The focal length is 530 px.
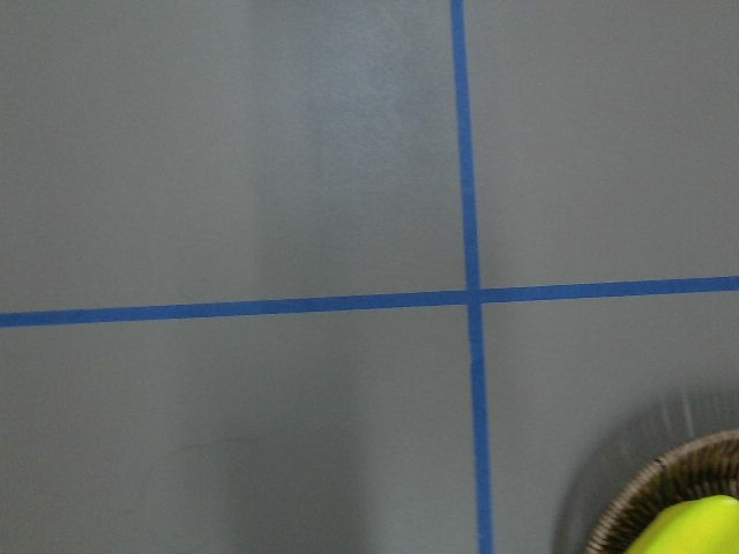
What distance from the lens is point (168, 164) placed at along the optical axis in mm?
402

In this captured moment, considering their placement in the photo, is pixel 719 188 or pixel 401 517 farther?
pixel 719 188

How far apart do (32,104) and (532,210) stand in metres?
0.392

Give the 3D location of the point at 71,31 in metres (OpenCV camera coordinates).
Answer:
(-0.239, -0.195, 0.424)

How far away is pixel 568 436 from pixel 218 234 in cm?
28.4

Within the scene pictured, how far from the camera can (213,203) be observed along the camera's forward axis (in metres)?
0.396

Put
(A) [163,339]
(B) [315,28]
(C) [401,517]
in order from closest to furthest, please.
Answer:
(C) [401,517] → (A) [163,339] → (B) [315,28]

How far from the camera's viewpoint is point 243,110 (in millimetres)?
407

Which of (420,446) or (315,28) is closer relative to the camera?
(420,446)

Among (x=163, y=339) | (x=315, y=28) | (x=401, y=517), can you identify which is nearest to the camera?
(x=401, y=517)

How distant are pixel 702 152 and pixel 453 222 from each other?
191 millimetres

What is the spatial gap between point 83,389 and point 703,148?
18.93 inches

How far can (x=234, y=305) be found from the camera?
383 mm

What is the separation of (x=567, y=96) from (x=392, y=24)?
14.6 cm

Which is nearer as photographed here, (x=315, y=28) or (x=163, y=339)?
(x=163, y=339)

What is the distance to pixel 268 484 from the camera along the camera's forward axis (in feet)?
1.184

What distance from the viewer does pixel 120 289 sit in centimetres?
38.7

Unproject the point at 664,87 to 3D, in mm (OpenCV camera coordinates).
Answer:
(222, -142, 400)

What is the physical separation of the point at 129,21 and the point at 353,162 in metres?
0.216

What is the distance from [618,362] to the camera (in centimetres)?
36.7

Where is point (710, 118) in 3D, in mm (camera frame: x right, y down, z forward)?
(254, -117, 395)

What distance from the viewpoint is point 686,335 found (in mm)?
369

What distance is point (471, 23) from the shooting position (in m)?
0.413
